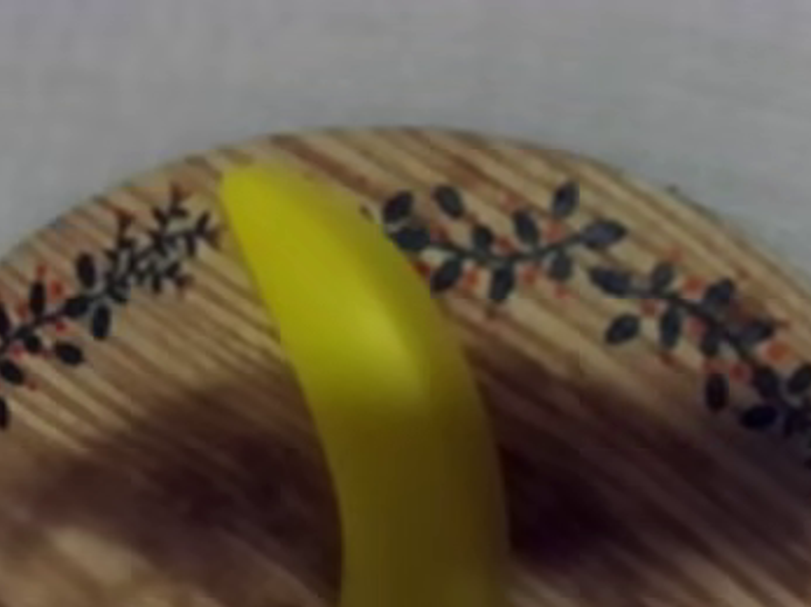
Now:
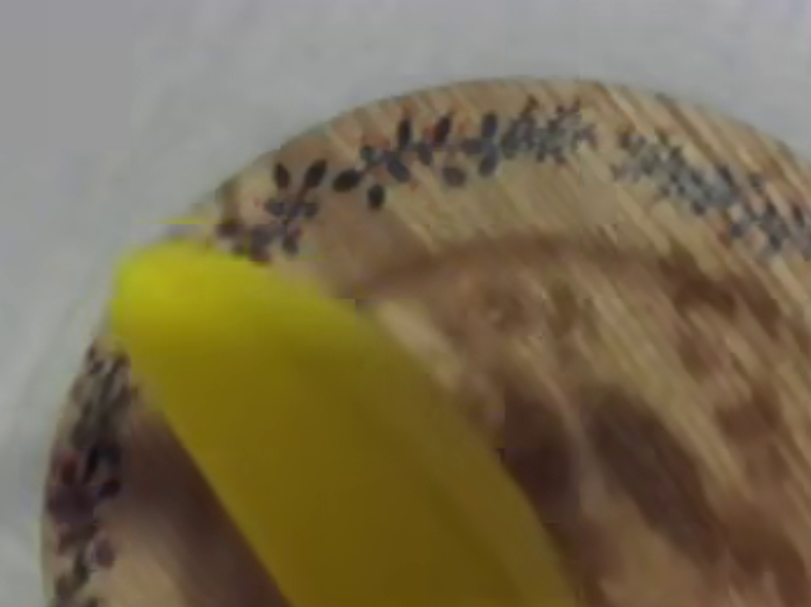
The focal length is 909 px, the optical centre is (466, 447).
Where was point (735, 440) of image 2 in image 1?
[552, 566]
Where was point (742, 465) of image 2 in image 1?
[567, 595]
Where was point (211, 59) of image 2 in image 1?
out of view
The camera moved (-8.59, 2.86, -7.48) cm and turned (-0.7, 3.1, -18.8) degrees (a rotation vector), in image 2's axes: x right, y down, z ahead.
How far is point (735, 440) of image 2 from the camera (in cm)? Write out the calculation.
Same point in image 1: (552, 566)
Lens distortion: too large to triangulate
Depth ≈ 27.4 cm
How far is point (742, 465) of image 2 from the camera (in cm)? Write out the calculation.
Same point in image 1: (567, 595)
Lens distortion: too large to triangulate
Depth ≈ 27.5 cm
